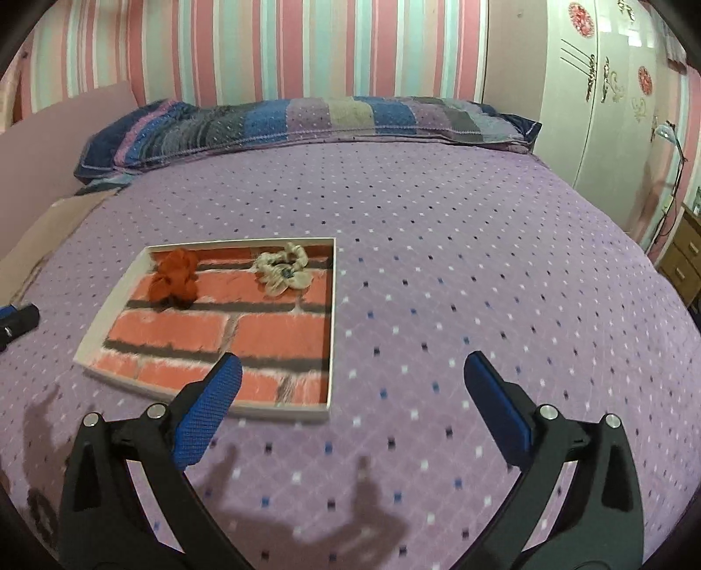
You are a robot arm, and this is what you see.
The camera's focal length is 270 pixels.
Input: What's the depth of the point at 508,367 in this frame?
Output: 25.4 centimeters.
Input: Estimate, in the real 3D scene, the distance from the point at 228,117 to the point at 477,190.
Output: 97.7 centimeters.
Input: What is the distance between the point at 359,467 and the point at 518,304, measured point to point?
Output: 29.1 centimeters.
